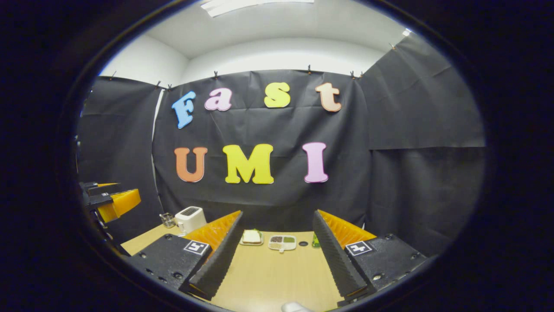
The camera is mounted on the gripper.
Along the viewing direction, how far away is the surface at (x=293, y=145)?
Approx. 37.8 in
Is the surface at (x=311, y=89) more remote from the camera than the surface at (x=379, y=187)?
Yep
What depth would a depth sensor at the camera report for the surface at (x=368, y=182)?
Approx. 35.1 in
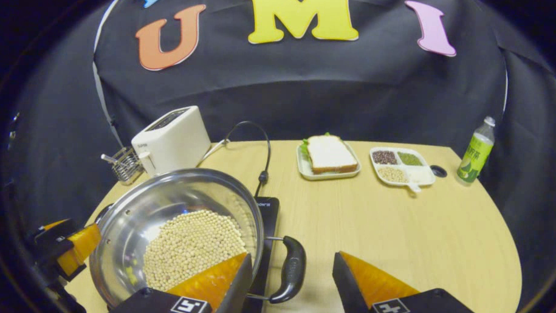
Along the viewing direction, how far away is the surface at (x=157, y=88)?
Approx. 23.3 in
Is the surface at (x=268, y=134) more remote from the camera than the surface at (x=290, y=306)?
Yep
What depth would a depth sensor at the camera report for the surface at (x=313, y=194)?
Approx. 15.7 in
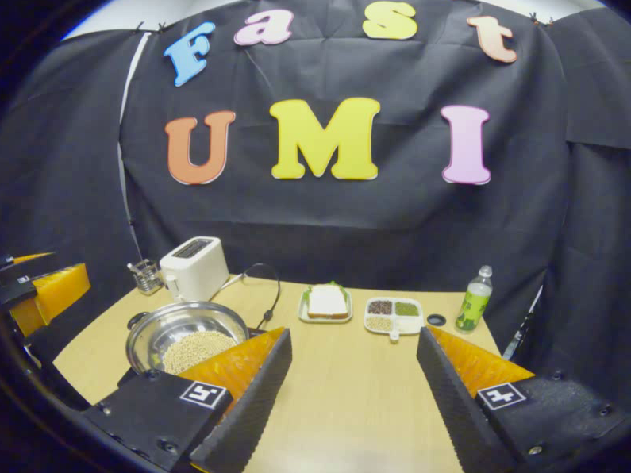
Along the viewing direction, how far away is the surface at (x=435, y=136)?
Approx. 27.6 in
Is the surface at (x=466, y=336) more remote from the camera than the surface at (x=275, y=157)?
Nope
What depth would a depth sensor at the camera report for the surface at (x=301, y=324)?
Approx. 25.2 in
